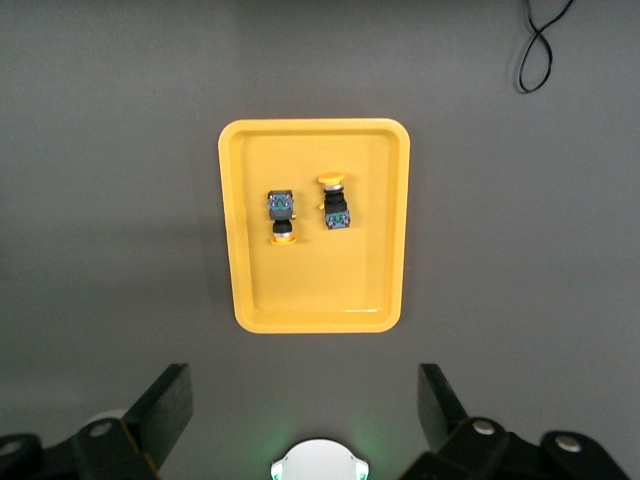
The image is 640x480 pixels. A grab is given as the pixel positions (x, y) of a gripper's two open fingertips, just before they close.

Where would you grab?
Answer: [[266, 216], [302, 214]]

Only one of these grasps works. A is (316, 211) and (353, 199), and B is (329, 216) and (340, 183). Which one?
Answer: A

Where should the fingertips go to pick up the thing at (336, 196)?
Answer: [[317, 203], [352, 196]]

